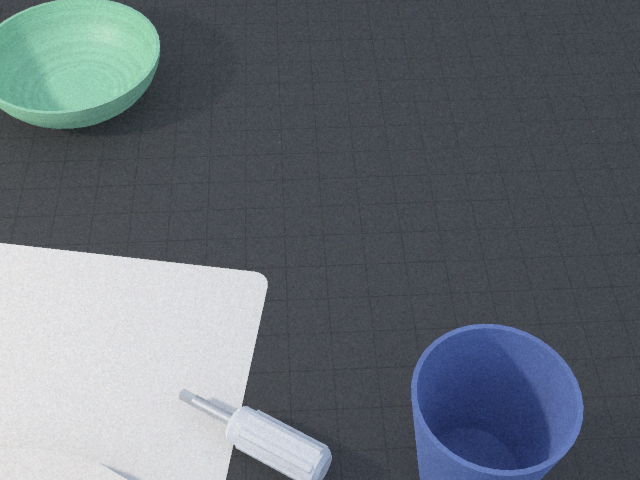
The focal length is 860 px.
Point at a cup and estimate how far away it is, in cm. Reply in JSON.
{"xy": [493, 406], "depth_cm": 52.8}
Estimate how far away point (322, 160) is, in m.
0.705
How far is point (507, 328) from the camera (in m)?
0.483
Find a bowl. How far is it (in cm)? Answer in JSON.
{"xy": [75, 62], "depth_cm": 77.4}
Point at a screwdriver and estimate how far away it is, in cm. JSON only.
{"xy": [268, 439], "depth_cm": 51.9}
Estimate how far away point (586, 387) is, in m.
0.571
